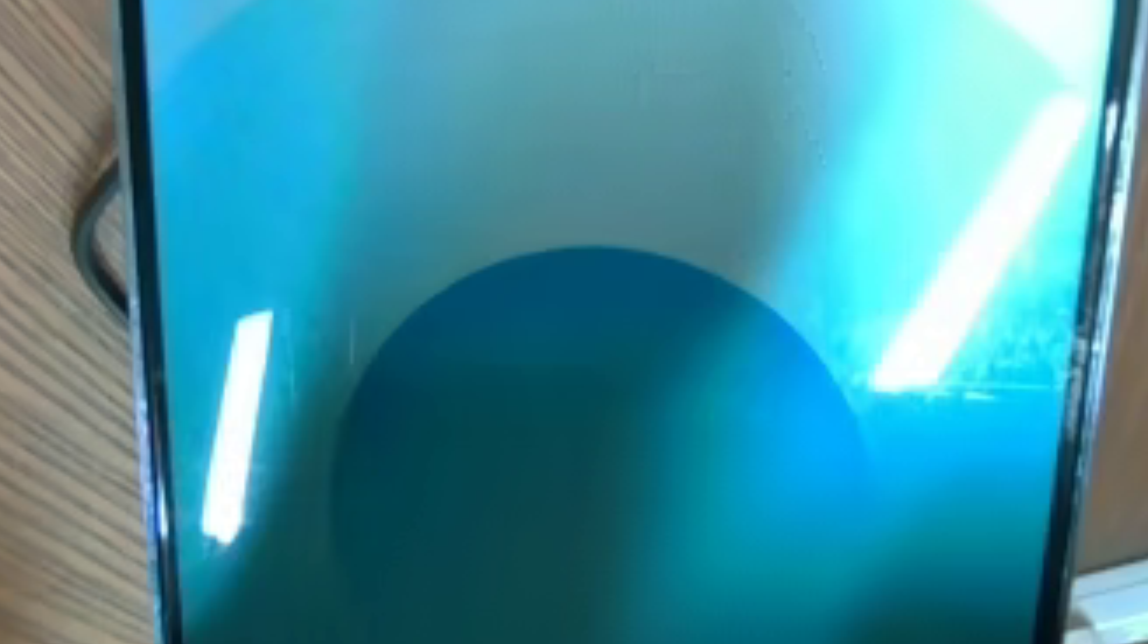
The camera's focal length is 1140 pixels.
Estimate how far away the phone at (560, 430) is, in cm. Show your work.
Physical size ≈ 6.2 cm
Edges: (141, 430), (1090, 430)
Apparent size = 1090 − 141 = 949 px
Distance = focal length × physical size / apparent size = 1140 × 6.2 / 949 = 7.4 cm
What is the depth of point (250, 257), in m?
0.071
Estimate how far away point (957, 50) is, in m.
0.067
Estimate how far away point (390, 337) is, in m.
0.072
